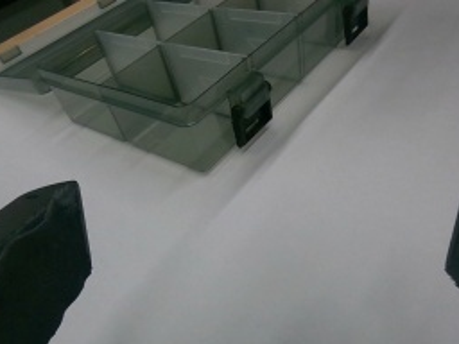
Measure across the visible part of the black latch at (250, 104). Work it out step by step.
Real size ≈ 3.0 cm
Edge pixels: (248, 78), (253, 135)
Size in pixels = √((253 − 248)² + (135 − 78)²) = 57 px
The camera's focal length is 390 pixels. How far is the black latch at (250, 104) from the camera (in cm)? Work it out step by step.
Distance = focal length × real size ÷ size in pixels = 390 × 3.0 ÷ 57 = 20.5 cm
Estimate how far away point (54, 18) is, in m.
0.49
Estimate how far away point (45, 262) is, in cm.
7.8
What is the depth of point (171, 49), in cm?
22.0
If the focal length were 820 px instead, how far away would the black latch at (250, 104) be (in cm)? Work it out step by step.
Distance = focal length × real size ÷ size in pixels = 820 × 3.0 ÷ 57 = 43.2 cm
